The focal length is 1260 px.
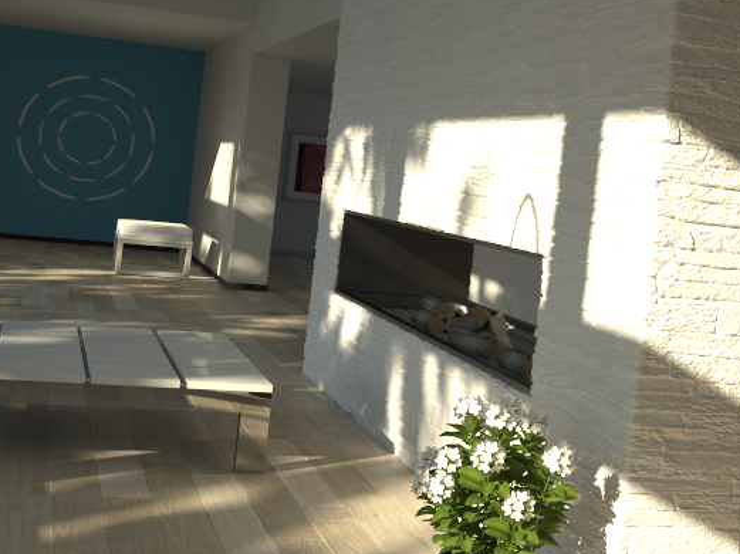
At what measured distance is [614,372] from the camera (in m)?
3.12

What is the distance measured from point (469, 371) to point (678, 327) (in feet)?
4.01

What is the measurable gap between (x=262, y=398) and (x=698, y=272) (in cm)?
184

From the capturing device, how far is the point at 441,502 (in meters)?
2.89

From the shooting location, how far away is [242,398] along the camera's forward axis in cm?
437

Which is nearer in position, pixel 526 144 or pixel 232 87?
pixel 526 144

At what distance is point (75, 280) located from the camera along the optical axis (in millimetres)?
10011

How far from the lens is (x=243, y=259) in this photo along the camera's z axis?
34.6 feet

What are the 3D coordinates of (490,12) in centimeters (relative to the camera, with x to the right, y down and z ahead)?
(41, -90, 424)

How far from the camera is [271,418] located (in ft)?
17.7

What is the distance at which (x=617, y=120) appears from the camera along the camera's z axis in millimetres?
3201

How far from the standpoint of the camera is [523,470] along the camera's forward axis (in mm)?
2937

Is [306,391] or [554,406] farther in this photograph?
[306,391]

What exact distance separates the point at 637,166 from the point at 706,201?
19 cm

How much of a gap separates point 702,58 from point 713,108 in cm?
12

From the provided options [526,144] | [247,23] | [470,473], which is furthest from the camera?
[247,23]

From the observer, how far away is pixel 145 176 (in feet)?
44.9

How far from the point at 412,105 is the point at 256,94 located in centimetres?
555

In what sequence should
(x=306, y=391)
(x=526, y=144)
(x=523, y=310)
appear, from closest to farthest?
(x=526, y=144) < (x=306, y=391) < (x=523, y=310)

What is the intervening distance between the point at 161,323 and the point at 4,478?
3.97 m

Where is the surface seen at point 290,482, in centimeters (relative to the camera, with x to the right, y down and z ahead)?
(-26, 69, 434)

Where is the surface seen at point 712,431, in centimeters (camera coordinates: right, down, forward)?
(84, 38, 308)
